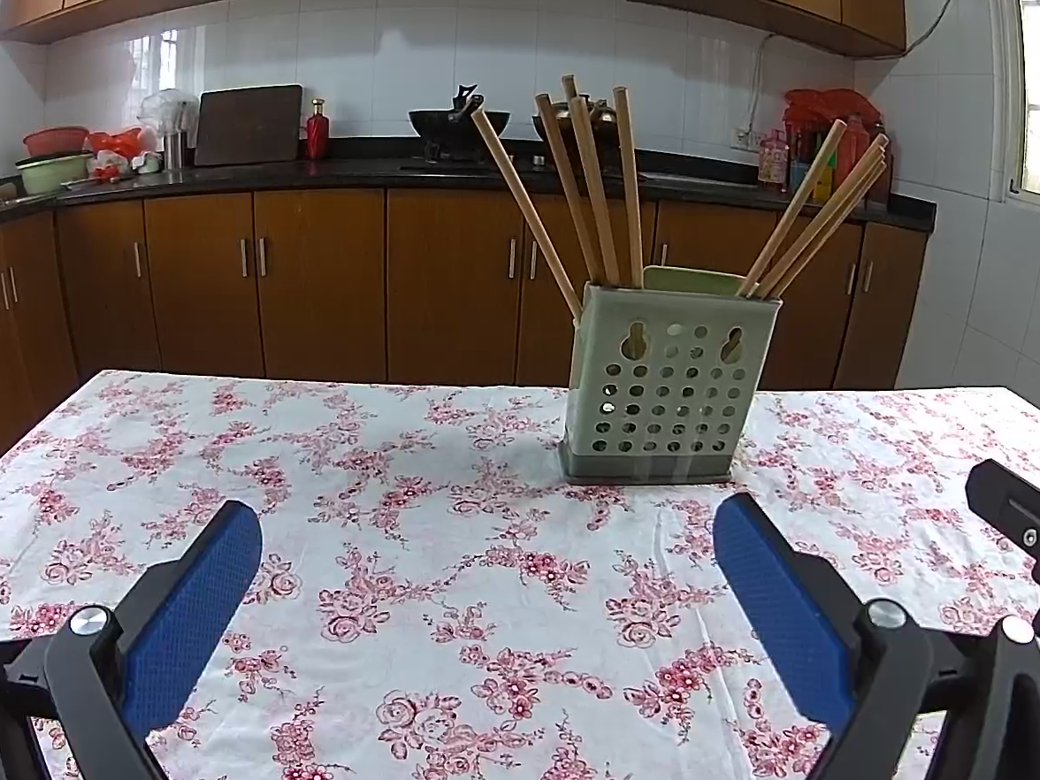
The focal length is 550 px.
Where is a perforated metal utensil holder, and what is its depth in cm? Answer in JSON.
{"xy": [669, 359], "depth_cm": 33.0}
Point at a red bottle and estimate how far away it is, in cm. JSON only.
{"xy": [315, 127], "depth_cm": 174.3}
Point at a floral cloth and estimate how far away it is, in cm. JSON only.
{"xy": [482, 678], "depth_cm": 21.3}
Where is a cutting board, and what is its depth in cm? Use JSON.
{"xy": [251, 124], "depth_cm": 173.4}
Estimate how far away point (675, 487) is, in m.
0.361
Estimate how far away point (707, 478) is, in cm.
36.6
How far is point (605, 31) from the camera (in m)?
1.753
